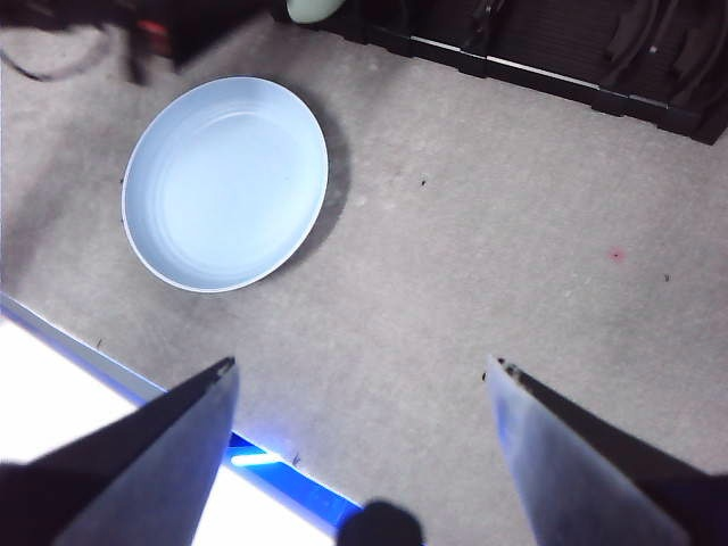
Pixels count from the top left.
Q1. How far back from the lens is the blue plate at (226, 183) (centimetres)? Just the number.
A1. 47.7

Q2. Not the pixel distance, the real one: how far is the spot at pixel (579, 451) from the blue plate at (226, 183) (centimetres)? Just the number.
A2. 43.8

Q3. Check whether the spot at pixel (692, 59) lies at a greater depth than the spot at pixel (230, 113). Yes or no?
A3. no

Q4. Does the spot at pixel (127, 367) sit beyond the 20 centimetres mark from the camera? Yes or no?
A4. yes

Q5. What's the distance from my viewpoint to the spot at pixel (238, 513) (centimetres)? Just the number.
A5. 41.5

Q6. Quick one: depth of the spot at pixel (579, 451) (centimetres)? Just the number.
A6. 9.0

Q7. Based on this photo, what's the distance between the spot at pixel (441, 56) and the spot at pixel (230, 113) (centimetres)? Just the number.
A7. 20.3

